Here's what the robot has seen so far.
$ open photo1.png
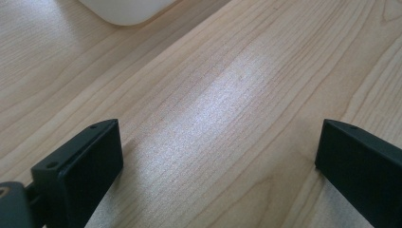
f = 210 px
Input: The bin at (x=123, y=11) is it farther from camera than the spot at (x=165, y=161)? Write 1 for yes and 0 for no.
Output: 1
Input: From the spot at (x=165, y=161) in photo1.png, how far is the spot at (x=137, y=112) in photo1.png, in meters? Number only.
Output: 0.032
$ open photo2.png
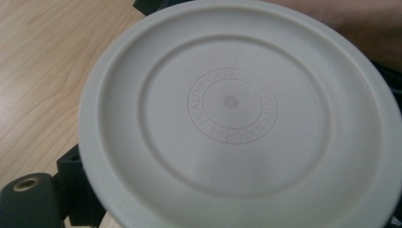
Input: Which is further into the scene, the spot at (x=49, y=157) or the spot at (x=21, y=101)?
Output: spot at (x=21, y=101)
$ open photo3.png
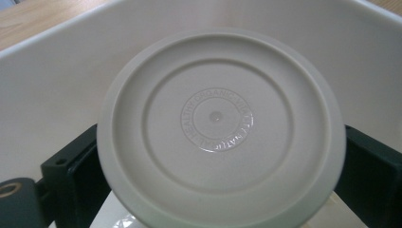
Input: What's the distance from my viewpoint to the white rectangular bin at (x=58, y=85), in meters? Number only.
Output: 0.108
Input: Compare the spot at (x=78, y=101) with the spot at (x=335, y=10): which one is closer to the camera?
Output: spot at (x=335, y=10)
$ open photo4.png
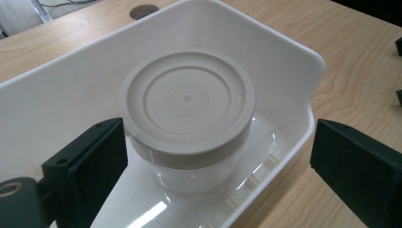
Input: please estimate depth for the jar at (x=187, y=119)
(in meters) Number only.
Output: 0.114
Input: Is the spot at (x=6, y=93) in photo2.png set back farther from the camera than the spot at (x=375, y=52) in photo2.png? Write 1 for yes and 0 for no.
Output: 1
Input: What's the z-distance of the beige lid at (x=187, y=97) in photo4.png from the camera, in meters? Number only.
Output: 0.123
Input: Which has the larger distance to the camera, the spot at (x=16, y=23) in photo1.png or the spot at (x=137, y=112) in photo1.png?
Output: spot at (x=16, y=23) in photo1.png
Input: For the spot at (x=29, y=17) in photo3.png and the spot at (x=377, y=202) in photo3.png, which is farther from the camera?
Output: spot at (x=29, y=17) in photo3.png
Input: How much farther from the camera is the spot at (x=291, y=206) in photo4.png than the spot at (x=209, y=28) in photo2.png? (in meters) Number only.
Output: 0.077
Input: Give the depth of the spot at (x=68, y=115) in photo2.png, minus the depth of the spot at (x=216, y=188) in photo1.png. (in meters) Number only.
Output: 0.079
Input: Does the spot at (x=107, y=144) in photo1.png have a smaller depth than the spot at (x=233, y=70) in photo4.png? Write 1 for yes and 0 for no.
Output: 1
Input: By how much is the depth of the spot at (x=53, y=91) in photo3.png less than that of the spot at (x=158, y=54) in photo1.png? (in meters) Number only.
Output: 0.022
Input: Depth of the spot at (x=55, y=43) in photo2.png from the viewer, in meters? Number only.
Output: 0.222
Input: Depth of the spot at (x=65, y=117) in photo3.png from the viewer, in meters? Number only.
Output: 0.121
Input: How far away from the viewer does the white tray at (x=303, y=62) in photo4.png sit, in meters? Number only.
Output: 0.141
